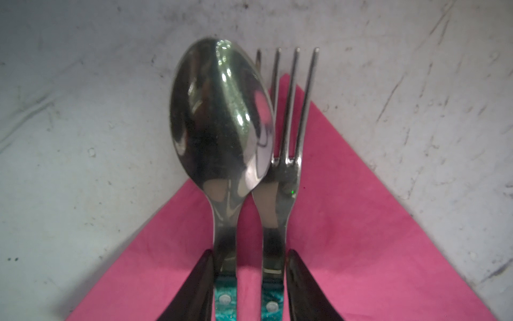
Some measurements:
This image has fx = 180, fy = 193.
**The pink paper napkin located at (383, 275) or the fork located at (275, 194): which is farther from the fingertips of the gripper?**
The pink paper napkin.

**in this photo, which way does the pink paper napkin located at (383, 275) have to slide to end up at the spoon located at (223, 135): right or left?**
Left.

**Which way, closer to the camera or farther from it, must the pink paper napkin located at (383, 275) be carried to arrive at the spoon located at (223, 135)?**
Closer.

